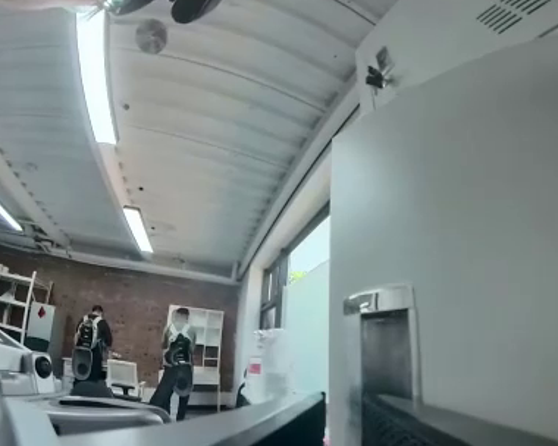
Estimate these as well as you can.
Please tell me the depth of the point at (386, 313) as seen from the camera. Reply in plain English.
From the viewpoint of this photo, the point at (386, 313) is 10 centimeters away.
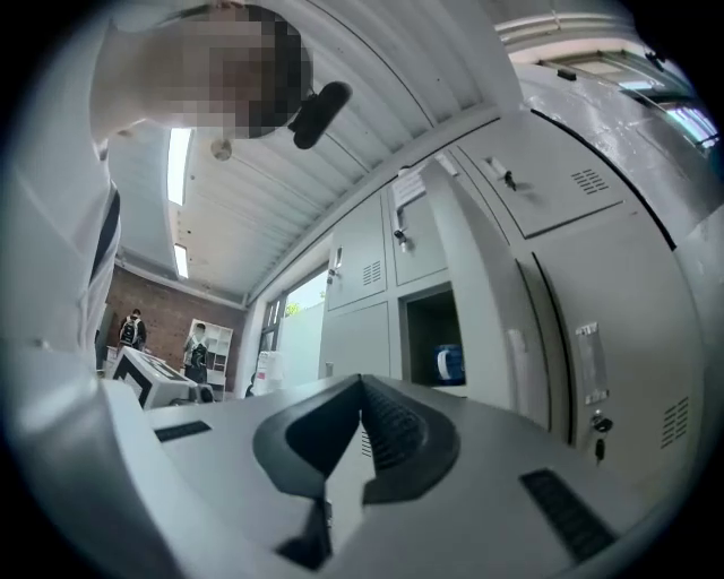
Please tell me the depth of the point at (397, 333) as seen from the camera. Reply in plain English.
From the viewpoint of this photo, the point at (397, 333) is 37 centimeters away.
